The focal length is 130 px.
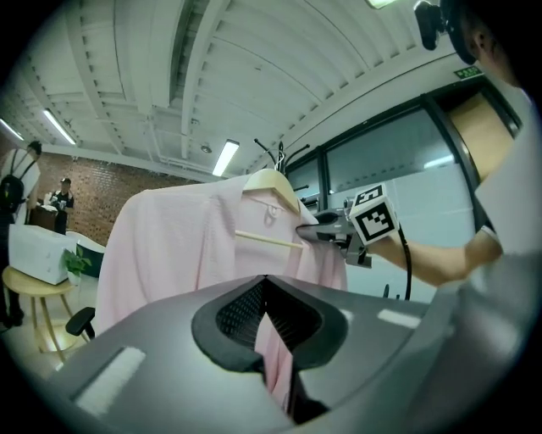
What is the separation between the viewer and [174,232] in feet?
0.459

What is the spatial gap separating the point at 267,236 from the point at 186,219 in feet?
0.457

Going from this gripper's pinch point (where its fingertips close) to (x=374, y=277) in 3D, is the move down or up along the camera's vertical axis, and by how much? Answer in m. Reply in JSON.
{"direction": "down", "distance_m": 0.567}

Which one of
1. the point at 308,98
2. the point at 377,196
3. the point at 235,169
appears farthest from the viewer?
the point at 235,169

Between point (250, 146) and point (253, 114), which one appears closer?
point (253, 114)

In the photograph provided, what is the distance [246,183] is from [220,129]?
7.535ft

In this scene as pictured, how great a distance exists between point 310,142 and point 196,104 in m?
1.805

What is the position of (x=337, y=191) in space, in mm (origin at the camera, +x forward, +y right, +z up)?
(1570, 933, 318)

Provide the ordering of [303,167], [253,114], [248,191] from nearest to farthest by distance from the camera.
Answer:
[248,191] < [253,114] < [303,167]

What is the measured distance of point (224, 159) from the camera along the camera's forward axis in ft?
6.705

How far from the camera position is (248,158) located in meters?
2.687

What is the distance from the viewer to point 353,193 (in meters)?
1.321

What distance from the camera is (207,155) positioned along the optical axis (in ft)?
8.447

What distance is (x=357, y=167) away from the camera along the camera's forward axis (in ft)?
4.422

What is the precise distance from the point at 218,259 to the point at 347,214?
0.735 ft

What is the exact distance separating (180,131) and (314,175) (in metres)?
2.506

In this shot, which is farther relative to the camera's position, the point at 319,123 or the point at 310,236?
the point at 319,123

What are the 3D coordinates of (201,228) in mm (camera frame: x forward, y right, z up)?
(156, -87, -18)

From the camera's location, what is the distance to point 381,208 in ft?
0.483

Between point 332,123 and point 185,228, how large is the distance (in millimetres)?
1965

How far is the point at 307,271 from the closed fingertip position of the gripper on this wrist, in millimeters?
160

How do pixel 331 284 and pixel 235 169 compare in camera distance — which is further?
pixel 235 169

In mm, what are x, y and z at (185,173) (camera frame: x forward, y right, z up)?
(2706, -2003, 1009)

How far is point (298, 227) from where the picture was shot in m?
0.273

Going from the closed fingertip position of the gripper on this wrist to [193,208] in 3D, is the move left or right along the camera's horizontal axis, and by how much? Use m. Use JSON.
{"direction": "left", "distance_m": 0.110}

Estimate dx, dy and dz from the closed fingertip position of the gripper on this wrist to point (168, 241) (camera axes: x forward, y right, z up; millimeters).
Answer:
(24, -132, 21)

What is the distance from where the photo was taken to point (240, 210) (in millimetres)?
213
